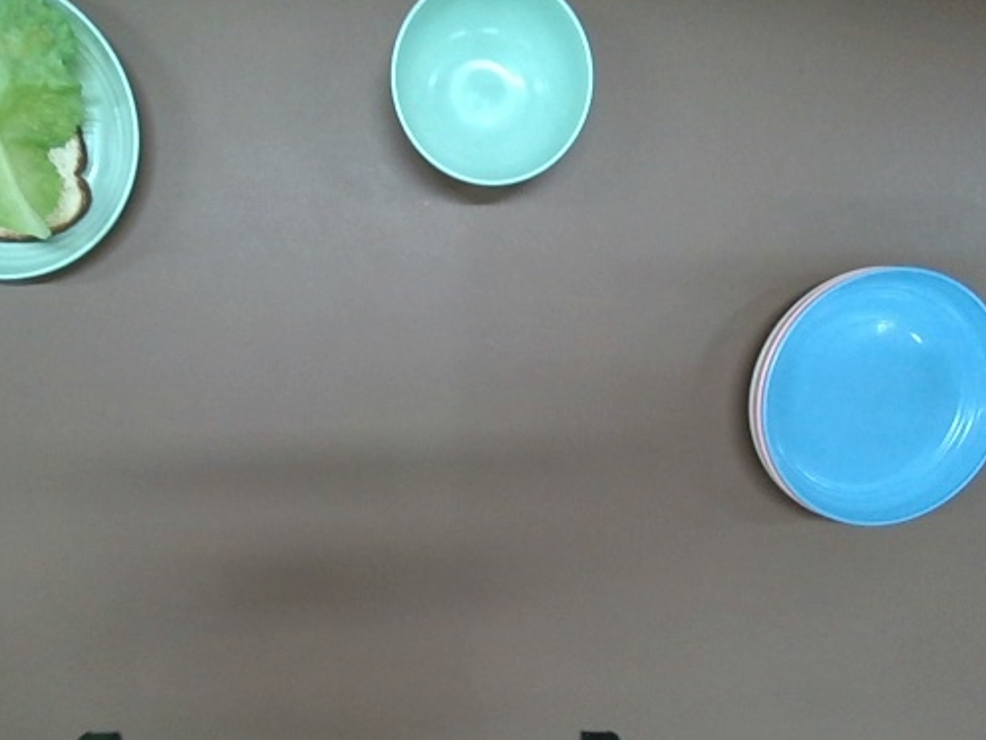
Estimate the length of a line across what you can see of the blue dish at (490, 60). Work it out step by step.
Physical span: about 13.5 cm
Edge pixels: (392, 78), (591, 78)
Span in the image = 591 - 392 = 199 px
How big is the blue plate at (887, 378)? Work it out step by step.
Physical span: about 19.9 cm
Edge pixels: (792, 491), (981, 301)
Span in the image = sqrt((981 - 792)^2 + (491 - 301)^2) = 268 px
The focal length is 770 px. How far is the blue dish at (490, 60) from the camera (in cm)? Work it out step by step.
Distance from the camera = focal length * physical span / span in the image = 770 * 13.5 / 199 = 52.2 cm
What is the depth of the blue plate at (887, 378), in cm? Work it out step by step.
Distance from the camera = focal length * physical span / span in the image = 770 * 19.9 / 268 = 57.2 cm
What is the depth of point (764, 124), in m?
0.570
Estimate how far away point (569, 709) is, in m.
0.651
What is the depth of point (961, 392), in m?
0.604
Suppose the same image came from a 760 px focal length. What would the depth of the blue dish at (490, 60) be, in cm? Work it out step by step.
Distance from the camera = focal length * physical span / span in the image = 760 * 13.5 / 199 = 51.6 cm
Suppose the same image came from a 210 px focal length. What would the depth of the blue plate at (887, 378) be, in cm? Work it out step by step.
Distance from the camera = focal length * physical span / span in the image = 210 * 19.9 / 268 = 15.6 cm
